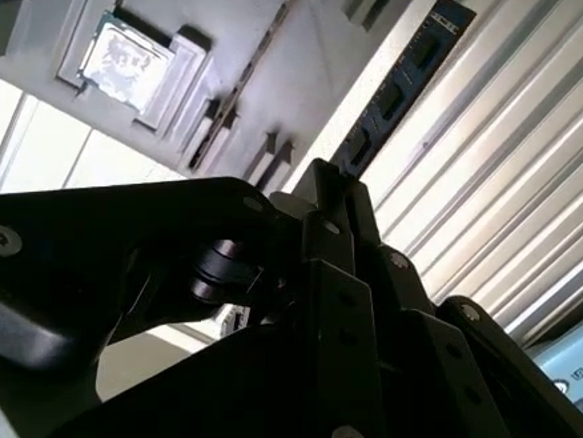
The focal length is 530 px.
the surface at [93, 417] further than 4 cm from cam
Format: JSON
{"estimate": true}
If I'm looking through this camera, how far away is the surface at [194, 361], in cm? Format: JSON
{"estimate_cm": 7.8}
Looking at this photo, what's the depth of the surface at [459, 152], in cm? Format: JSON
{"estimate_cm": 30.0}
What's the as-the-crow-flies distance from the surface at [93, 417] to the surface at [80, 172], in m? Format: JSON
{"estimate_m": 0.273}
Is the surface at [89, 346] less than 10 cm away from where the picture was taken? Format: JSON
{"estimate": true}
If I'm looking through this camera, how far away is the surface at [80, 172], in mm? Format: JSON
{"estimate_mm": 311}
